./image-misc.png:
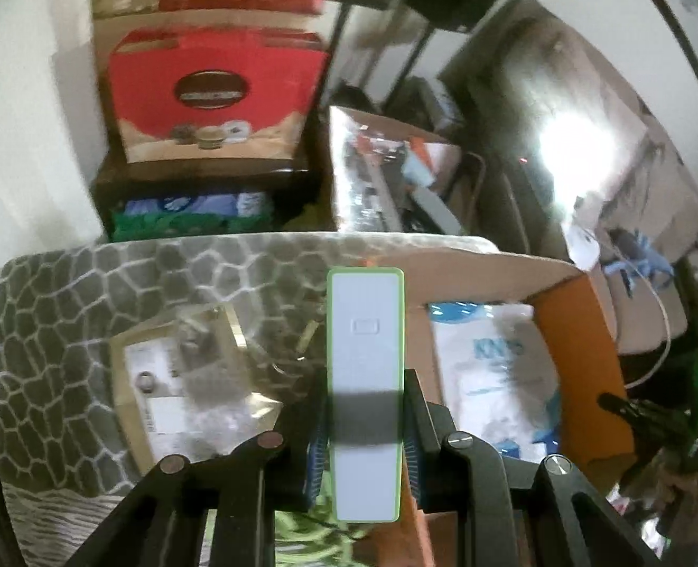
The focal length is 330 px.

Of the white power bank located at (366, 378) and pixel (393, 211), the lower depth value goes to the white power bank located at (366, 378).
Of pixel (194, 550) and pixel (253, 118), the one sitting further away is pixel (253, 118).
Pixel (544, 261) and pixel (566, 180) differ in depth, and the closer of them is pixel (544, 261).
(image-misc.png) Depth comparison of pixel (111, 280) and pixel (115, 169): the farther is pixel (115, 169).
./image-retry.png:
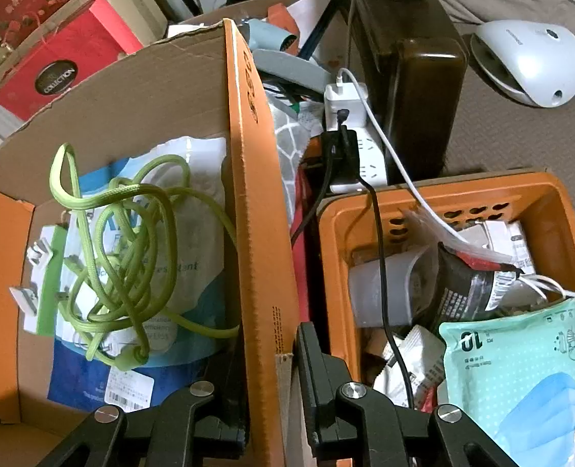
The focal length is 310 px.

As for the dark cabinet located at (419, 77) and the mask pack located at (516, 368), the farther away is the dark cabinet.
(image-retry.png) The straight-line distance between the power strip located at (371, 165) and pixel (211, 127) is twenty-three centimetres.
